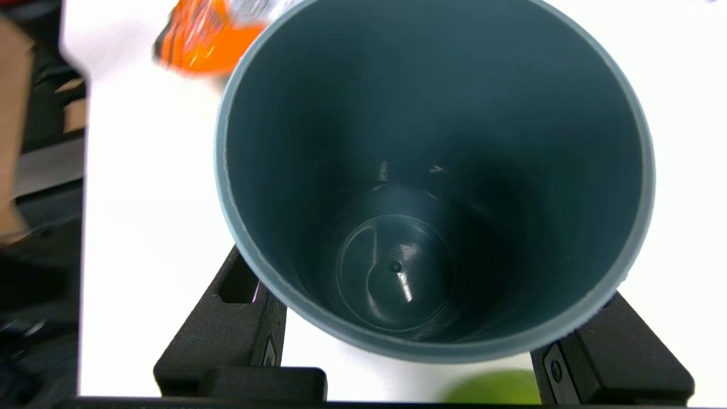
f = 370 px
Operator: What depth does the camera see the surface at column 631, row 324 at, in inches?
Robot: 3.2 inches.
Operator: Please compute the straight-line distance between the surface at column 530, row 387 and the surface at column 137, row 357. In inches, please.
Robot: 8.7 inches.
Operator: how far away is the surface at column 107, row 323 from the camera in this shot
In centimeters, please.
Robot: 22.1 centimeters.
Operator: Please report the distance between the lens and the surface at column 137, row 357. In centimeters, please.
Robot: 21.2 centimeters.
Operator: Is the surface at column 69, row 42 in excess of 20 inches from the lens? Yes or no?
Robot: No.
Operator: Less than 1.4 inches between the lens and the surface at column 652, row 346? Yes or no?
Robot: No.
